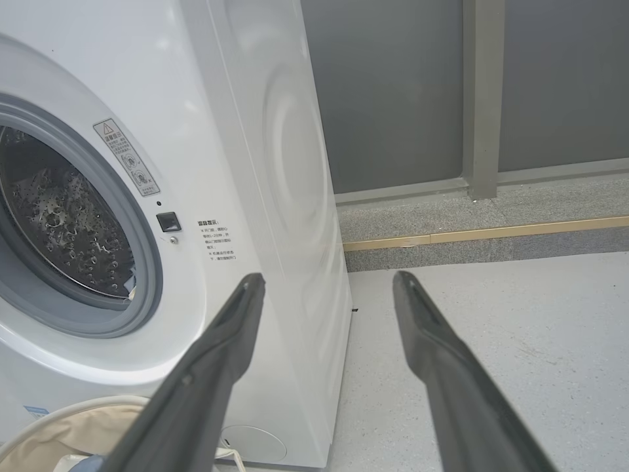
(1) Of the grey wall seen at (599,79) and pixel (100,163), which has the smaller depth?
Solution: Pixel (100,163)
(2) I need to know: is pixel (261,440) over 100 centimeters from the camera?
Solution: No
